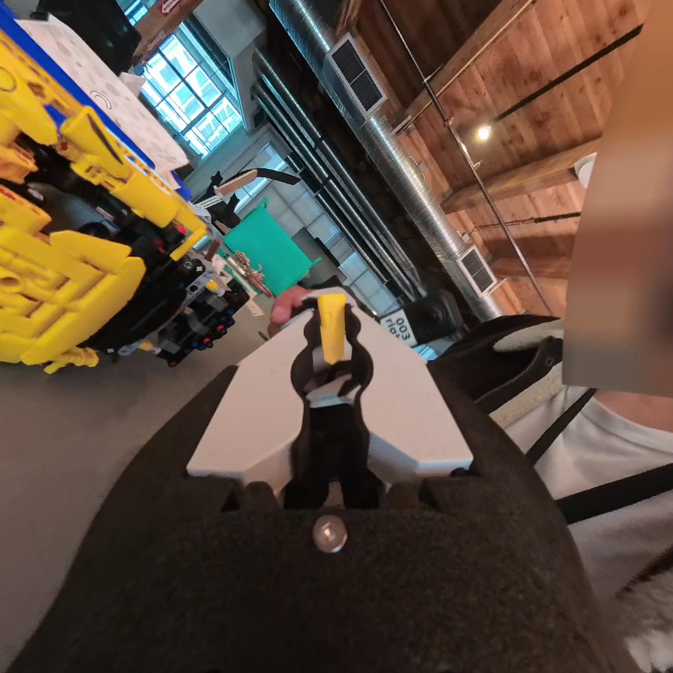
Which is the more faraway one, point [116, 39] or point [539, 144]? point [539, 144]
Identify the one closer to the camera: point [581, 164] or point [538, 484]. point [538, 484]
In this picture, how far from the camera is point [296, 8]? ~2.80 metres
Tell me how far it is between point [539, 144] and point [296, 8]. ~2.75 metres
